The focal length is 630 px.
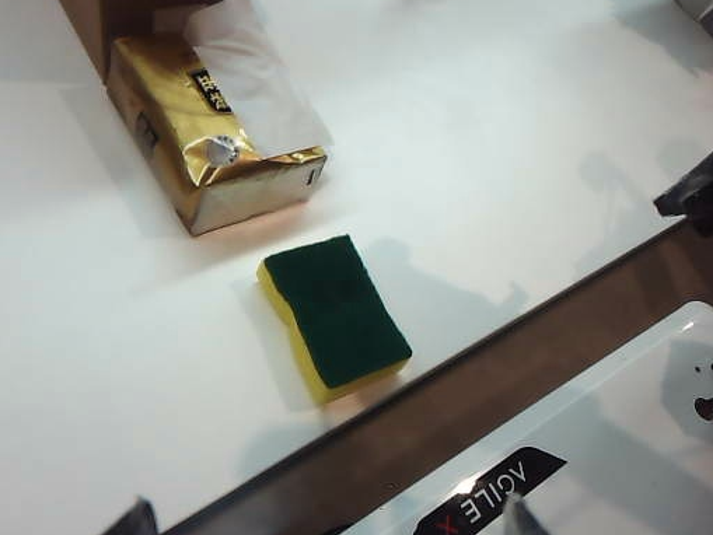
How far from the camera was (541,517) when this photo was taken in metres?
0.436

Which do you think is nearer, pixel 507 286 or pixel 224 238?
pixel 224 238

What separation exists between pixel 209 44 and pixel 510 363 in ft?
1.091

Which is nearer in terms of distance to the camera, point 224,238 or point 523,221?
point 224,238

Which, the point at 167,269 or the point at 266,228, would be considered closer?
the point at 167,269

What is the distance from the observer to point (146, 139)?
451mm

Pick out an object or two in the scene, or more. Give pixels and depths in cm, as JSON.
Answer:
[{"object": "sponge", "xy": [335, 315], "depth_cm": 43.1}]

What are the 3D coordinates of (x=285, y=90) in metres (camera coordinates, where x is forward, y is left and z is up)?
(0.476, 0.053, 0.131)

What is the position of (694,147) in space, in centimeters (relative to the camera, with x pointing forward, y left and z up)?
(71.6, -38.8, 13.8)

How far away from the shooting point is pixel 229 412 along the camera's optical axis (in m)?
0.404

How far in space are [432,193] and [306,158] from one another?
140 mm

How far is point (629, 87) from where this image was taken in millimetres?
733

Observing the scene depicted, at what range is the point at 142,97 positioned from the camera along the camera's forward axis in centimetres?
44.0

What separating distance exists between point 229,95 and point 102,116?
105mm

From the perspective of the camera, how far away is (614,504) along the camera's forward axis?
1.503 feet

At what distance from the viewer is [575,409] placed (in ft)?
1.606

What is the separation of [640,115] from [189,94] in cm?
52.0

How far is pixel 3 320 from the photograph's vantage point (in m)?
0.391
